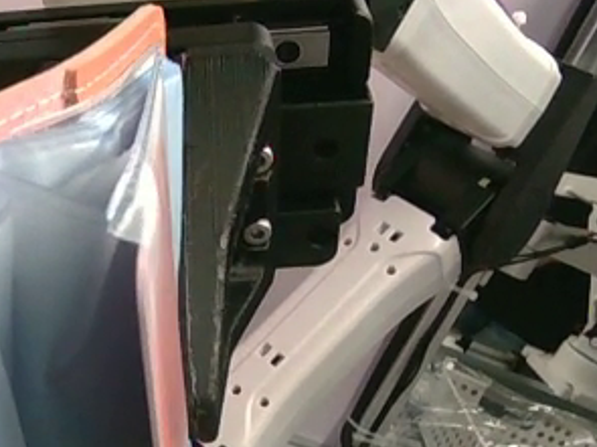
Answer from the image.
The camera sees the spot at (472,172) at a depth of 18.9 inches.
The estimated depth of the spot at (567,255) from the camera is 31.3 inches.
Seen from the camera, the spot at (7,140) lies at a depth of 3.1 inches.
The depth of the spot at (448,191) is 19.0 inches.
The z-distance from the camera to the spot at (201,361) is 5.3 inches.
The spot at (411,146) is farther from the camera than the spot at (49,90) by 16.0 inches.
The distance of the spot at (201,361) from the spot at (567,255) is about 28.0 inches.
